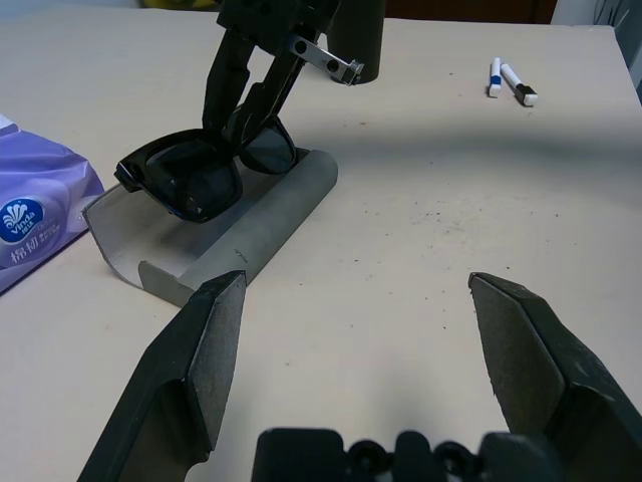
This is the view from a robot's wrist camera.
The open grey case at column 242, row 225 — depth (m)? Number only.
0.240
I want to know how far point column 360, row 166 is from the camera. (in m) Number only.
0.323
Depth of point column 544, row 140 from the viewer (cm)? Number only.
33.7
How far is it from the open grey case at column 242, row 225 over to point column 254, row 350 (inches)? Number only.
3.1
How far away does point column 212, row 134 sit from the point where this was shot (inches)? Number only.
9.2
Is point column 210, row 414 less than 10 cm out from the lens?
yes
